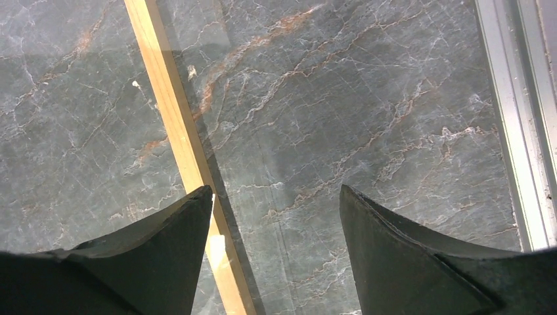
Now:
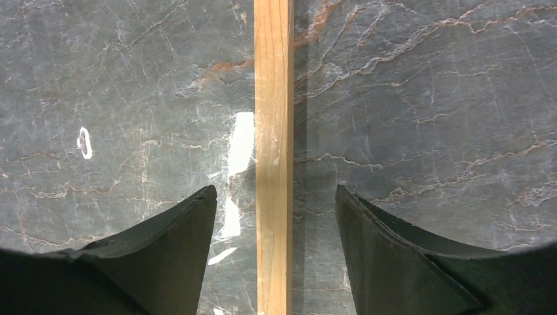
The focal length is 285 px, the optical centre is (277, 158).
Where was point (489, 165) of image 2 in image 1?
[350, 160]
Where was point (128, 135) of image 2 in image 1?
[97, 215]
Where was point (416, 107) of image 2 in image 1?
[290, 135]
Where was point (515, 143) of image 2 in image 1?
[360, 140]
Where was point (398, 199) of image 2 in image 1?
[301, 203]
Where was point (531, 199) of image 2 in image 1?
[385, 175]
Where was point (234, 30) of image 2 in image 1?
[153, 117]
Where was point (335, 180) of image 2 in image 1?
[254, 202]
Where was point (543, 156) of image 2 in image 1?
[380, 143]
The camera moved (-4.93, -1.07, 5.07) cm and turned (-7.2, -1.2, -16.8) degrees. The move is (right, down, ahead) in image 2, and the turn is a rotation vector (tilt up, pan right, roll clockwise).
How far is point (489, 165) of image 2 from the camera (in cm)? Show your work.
Same point in image 1: (350, 160)
Lens distortion: small
Without the rotation = (350, 160) rotated by (7.2, 1.2, 16.8) degrees = (358, 147)
Disparity in x = 358 - 489 = -131 px
Pixels from centre = 358 - 277 = 81 px
Depth = (focal length * move right - pixels from centre * move ahead) / disparity = (285 * (-4.93) - 81 * 5.07) / (-131) = (-1405.05 - 410.67) / (-131) = -1815.72 / (-131) = 13.9 cm
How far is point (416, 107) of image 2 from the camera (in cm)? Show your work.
Same point in image 1: (290, 135)
Lens distortion: small
Without the rotation = (290, 135) rotated by (7.2, 1.2, 16.8) degrees = (308, 105)
Disparity in x = 308 - 416 = -108 px
Pixels from centre = 308 - 277 = 31 px
Depth = (focal length * move right - pixels from centre * move ahead) / disparity = (285 * (-4.93) - 31 * 5.07) / (-108) = (-1405.05 - 157.17) / (-108) = -1562.22 / (-108) = 14.5 cm
